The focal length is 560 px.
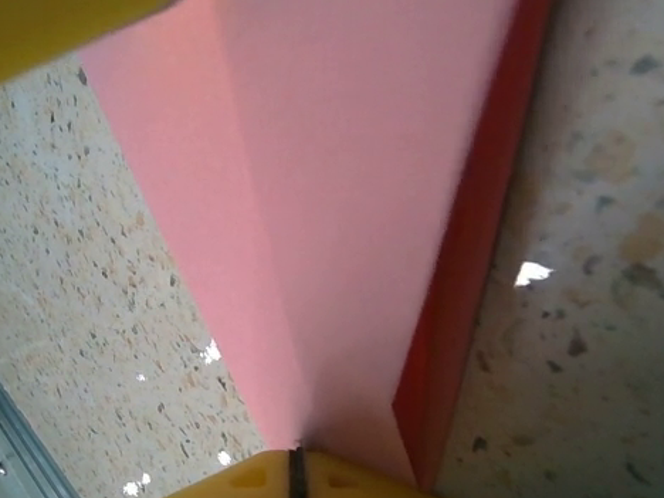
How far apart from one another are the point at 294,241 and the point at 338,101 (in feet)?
0.068

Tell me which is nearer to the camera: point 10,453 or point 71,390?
point 71,390

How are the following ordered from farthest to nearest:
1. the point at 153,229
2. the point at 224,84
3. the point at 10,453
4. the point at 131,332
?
the point at 10,453 → the point at 131,332 → the point at 153,229 → the point at 224,84

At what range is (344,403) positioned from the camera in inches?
3.10

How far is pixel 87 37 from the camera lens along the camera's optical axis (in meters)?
0.041

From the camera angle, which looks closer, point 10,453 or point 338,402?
point 338,402

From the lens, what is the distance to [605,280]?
0.165 ft

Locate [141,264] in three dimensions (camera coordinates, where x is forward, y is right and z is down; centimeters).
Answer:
(11.6, -4.1, 0.3)

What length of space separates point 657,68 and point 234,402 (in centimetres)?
8.7

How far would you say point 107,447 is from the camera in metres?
0.178

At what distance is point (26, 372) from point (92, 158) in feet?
0.519

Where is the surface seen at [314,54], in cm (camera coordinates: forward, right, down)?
(6.3, -0.2, -2.2)

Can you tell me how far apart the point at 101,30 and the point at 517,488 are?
6.3 centimetres

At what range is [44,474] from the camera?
0.913 feet

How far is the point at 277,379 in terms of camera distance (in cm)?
8.9

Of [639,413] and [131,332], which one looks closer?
[639,413]

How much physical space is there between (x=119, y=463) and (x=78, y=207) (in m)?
0.090

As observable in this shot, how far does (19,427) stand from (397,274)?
1.006ft

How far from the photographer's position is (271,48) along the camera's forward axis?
0.067 metres

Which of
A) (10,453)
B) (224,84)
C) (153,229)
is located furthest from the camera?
(10,453)

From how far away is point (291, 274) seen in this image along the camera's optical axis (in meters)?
0.078

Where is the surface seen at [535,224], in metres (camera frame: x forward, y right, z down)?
(0.053, 0.019, -0.002)

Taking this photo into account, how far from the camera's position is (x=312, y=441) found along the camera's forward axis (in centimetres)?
8.8
